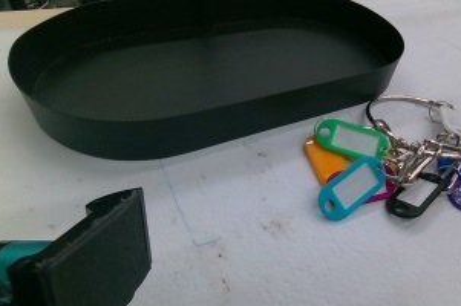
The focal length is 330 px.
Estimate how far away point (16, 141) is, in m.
0.197
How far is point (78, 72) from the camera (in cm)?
24.5
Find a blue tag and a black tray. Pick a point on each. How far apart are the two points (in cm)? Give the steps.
Blue tag: pixel (359, 182), depth: about 19.2 cm
Black tray: pixel (153, 80), depth: about 25.1 cm
Gap in the image plane: about 16.0 cm
Depth gap = 25.1 - 19.2 = 5.9 cm
Straight-line distance = sqrt(gap in the image plane^2 + depth gap^2) = sqrt(16.0^2 + 5.9^2) = 17.1 cm
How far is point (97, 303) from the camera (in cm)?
6.6
